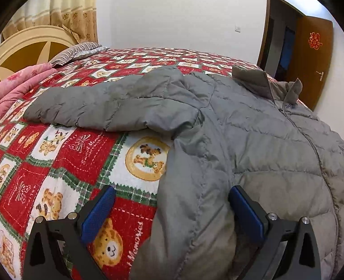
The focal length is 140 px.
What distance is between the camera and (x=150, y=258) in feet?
0.211

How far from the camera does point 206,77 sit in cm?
26.7

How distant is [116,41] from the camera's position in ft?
5.618

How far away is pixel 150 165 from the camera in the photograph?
0.131 metres

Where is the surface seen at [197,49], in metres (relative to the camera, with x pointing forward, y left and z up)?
(1.737, -0.377, 1.357)

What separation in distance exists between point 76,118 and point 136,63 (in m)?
0.423

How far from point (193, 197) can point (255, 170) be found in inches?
2.70

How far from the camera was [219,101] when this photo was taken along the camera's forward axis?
202 mm

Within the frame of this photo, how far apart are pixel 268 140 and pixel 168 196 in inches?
5.65

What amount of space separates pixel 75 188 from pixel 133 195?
5.8cm

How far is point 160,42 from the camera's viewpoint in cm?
172.0

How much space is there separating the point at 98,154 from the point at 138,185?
0.194ft

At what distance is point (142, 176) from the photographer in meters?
0.121

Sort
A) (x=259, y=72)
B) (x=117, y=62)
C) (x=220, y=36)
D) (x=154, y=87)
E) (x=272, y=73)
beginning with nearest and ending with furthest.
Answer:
(x=154, y=87) < (x=259, y=72) < (x=117, y=62) < (x=220, y=36) < (x=272, y=73)

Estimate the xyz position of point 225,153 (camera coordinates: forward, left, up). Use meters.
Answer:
(0.116, -0.048, -0.012)

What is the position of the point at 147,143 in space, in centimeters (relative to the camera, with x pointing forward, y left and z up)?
(15.1, 2.7, -0.4)

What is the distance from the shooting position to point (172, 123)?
13.8 cm

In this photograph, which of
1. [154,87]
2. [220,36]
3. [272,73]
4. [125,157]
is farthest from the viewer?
[272,73]

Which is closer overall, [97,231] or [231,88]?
[97,231]

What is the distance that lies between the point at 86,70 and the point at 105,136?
47.3 centimetres

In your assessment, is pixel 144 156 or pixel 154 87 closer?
pixel 144 156

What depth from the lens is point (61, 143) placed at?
5.64 inches

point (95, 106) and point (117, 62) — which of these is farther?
point (117, 62)
